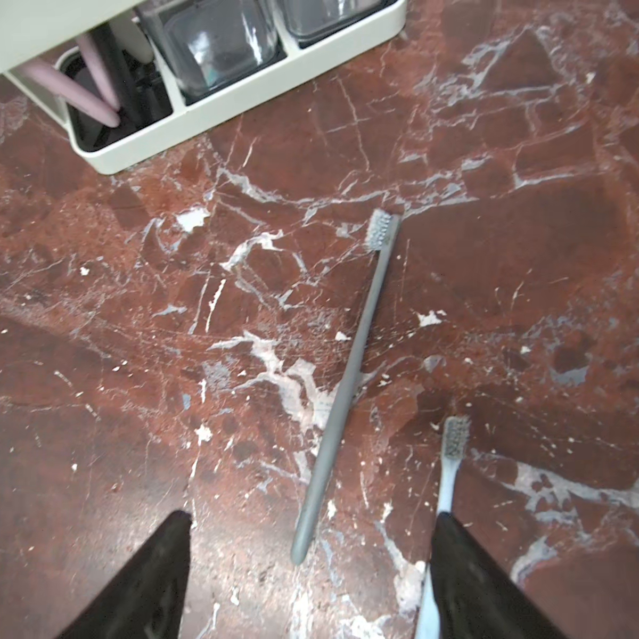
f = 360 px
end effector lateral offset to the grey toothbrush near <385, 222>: 4.3 cm to the right
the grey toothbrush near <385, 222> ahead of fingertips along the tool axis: 14.7 cm
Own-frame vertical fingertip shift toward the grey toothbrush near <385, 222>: up
